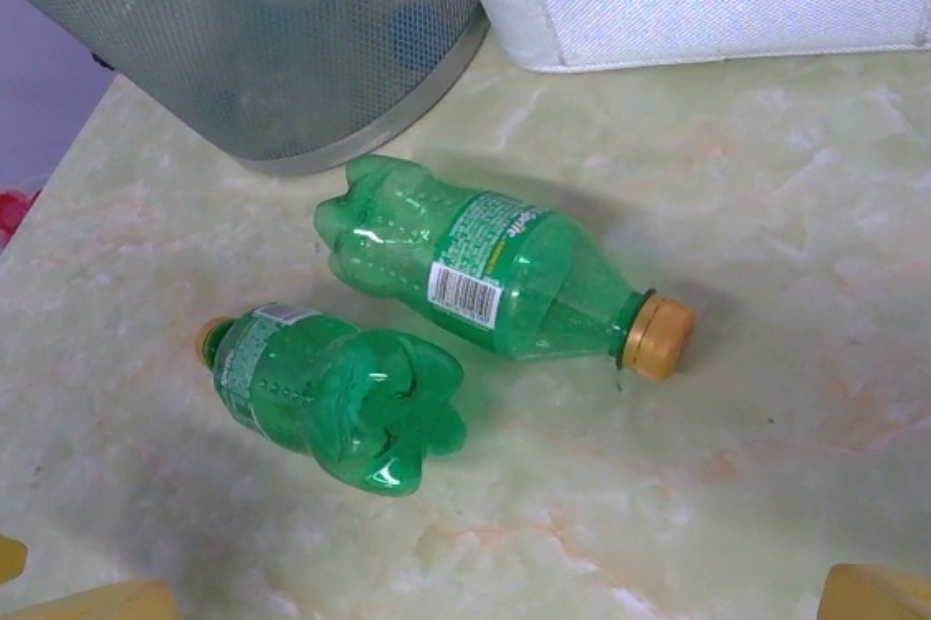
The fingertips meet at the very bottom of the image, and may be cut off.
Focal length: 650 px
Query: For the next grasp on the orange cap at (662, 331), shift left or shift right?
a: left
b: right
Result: b: right
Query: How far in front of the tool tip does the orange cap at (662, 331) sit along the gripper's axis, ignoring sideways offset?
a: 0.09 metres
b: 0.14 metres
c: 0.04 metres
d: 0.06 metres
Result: b: 0.14 metres
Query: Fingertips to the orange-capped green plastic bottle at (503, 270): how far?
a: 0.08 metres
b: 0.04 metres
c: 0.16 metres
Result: c: 0.16 metres
